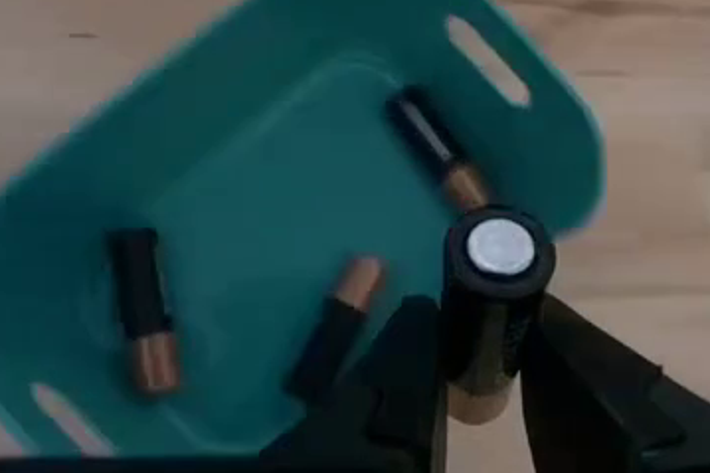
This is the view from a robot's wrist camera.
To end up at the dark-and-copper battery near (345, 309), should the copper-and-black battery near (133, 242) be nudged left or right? Right
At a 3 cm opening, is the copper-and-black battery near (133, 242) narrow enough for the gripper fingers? Yes
